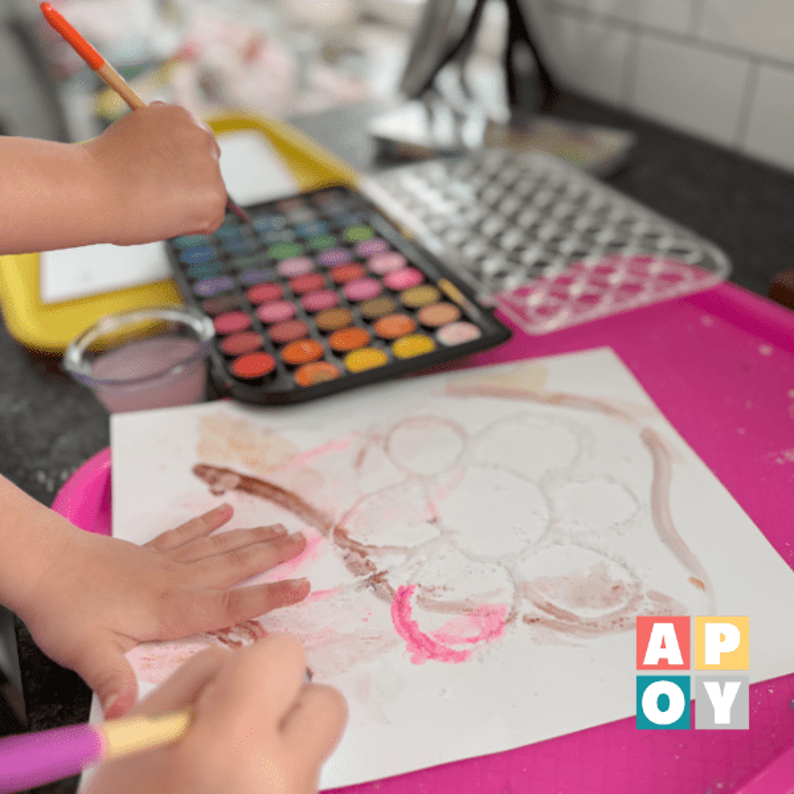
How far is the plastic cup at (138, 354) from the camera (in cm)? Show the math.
Edges: (62, 364), (209, 347)
True size ≈ 12.1 cm
Size in pixels = √((209 - 62)² + (364 - 347)²) = 148 px
Focal length ≈ 720 px
Depth = focal length × true size / size in pixels = 720 × 12.1 / 148 = 58.9 cm
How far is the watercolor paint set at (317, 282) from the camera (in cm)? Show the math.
Edges: (211, 370), (470, 292)
True size ≈ 22.5 cm
Size in pixels = √((470 - 211)² + (370 - 292)²) = 270 px
Depth = focal length × true size / size in pixels = 720 × 22.5 / 270 = 60.0 cm
